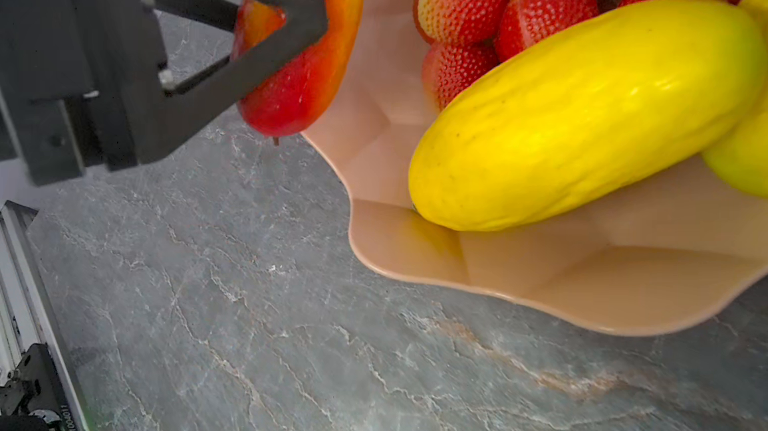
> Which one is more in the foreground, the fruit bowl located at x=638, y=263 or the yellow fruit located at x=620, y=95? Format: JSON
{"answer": "yellow fruit"}
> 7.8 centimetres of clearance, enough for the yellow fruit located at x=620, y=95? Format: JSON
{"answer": true}
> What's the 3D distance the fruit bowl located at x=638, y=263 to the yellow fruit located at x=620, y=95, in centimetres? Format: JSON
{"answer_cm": 6.4}
